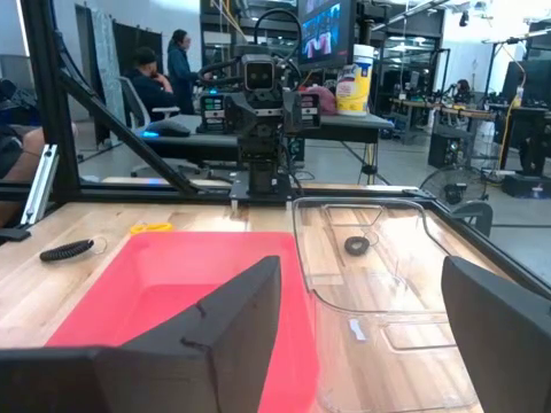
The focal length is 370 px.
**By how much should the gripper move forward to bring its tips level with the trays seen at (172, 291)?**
27.6 centimeters.

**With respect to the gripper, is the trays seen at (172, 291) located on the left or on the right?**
Left.

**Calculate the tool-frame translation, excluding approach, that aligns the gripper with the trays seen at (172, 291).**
Left 19.5 centimeters, down 18.8 centimeters.

